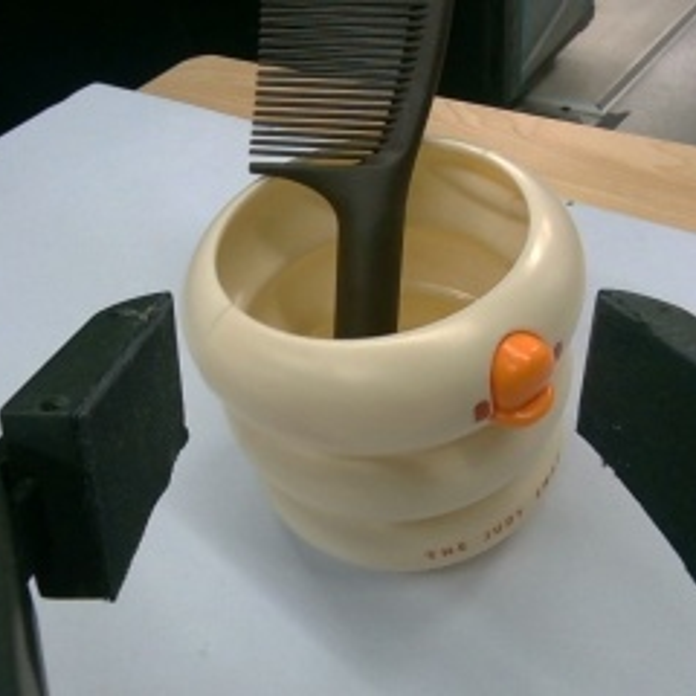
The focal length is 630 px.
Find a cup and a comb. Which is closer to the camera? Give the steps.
Cup: at (401, 427), depth ~ 13.8 cm
Comb: at (349, 50), depth ~ 17.1 cm
Comparison: 13.8 < 17.1
Closer: cup
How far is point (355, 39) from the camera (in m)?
0.170
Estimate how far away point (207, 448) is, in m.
0.244
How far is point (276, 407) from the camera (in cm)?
14.2
